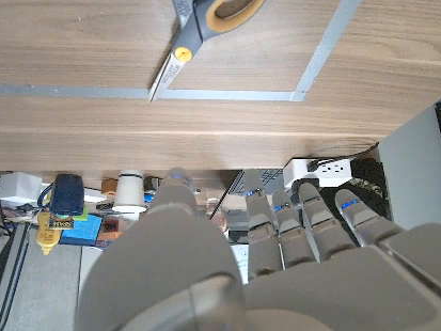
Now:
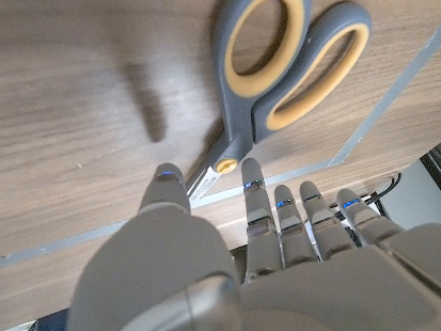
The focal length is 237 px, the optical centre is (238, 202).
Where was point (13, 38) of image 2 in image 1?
out of view
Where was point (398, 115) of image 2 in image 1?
[348, 64]
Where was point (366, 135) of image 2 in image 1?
[320, 76]
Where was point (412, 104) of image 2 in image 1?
[358, 55]
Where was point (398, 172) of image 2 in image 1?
[375, 140]
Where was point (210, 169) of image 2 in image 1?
[172, 55]
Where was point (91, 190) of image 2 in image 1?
[88, 45]
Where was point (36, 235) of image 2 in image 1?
[52, 74]
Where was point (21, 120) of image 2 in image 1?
out of view
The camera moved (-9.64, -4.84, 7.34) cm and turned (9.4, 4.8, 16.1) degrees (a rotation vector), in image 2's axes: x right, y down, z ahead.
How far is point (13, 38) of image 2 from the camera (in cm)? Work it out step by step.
In image 1: out of view, so can't triangulate
Estimated depth ≈ 8.2 cm
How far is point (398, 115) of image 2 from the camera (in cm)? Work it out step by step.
In image 1: (348, 64)
Lens distortion: small, but non-square pixels can throw off triangulation
Estimated depth ≈ 23.8 cm
